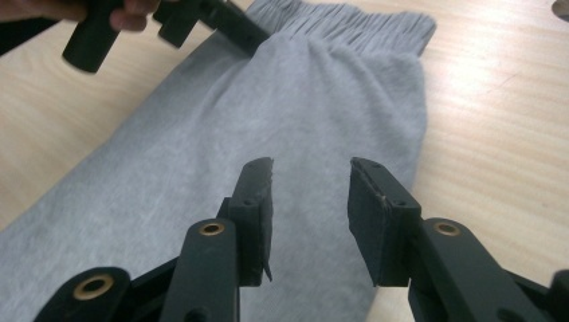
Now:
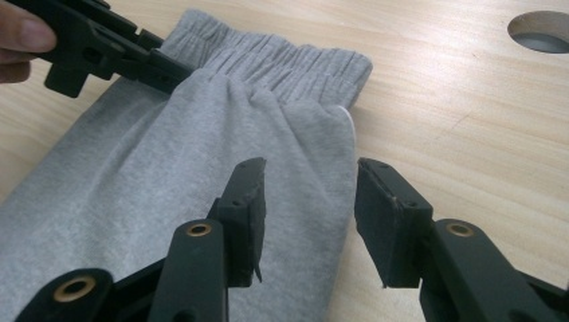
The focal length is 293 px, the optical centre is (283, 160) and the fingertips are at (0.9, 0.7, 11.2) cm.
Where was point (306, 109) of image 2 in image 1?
[381, 56]
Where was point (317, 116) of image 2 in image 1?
[392, 60]
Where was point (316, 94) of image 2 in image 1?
[388, 46]
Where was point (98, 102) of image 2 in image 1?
[190, 57]
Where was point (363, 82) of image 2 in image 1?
[428, 38]
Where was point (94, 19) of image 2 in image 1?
out of view
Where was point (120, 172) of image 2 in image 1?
[214, 109]
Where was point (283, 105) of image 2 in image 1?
[360, 54]
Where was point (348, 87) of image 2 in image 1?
[416, 41]
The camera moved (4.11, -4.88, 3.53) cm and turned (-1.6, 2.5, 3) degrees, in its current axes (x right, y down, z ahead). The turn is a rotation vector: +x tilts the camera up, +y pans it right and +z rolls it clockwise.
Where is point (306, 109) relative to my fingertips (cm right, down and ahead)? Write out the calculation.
Same point in image 1: (381, 56)
Lens distortion: small
Without the rotation = (381, 56) rotated by (1.6, -2.5, -3) degrees = (362, 43)
Disparity in y = 43 - 109 = -66 px
Pixels from centre = 43 - 160 = -117 px
Depth = (focal length * move down - pixels from centre * move ahead) / disparity = (293 * (-4.88) - (-117) * 3.53) / (-66) = (-1429.84 - (-413.01)) / (-66) = -1016.83 / (-66) = 15.4 cm
Right of the camera = (x - centre x) * depth / focal length = (306 - 283) * 15.4 / 293 = 1.2 cm
Down from the camera = (y - centre y) * depth / focal length = (109 - 160) * 15.4 / 293 = -2.7 cm
Offset = (right, down, depth) - fingertips = (1.2, -2.7, 15.4) - (0.9, 0.7, 11.2) = (0.3, -3.4, 4.2) cm
Between the fingers? no
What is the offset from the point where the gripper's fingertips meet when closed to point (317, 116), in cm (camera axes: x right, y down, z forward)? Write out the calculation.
Same point in image 1: (392, 60)
Lens distortion: small
Without the rotation = (392, 60) rotated by (1.6, -2.5, -3) degrees = (373, 47)
Disparity in y = 47 - 116 = -69 px
Pixels from centre = 47 - 160 = -113 px
Depth = (focal length * move down - pixels from centre * move ahead) / disparity = (293 * (-4.88) - (-113) * 3.53) / (-69) = (-1429.84 - (-398.89)) / (-69) = -1030.95 / (-69) = 14.9 cm
Right of the camera = (x - centre x) * depth / focal length = (317 - 283) * 14.9 / 293 = 1.7 cm
Down from the camera = (y - centre y) * depth / focal length = (116 - 160) * 14.9 / 293 = -2.2 cm
Offset = (right, down, depth) - fingertips = (1.7, -2.2, 14.9) - (0.9, 0.7, 11.2) = (0.8, -2.9, 3.7) cm
Between the fingers? no
